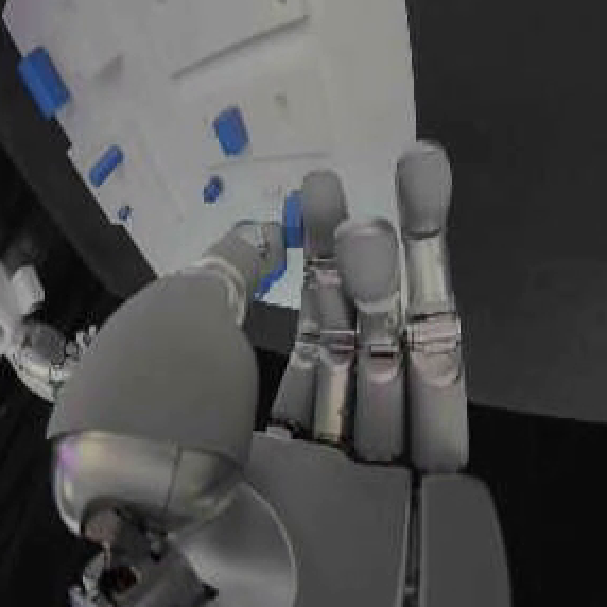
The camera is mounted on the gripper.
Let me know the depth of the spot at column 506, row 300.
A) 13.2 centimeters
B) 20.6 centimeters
B
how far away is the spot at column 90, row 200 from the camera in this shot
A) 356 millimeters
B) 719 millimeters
A
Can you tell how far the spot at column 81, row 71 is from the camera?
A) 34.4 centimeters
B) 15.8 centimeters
B
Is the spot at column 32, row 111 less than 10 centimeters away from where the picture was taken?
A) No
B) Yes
A
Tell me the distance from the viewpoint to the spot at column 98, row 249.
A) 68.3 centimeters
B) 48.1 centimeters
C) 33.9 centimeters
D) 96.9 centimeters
B
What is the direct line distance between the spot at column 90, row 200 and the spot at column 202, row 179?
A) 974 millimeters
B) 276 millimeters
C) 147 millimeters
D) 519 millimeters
B
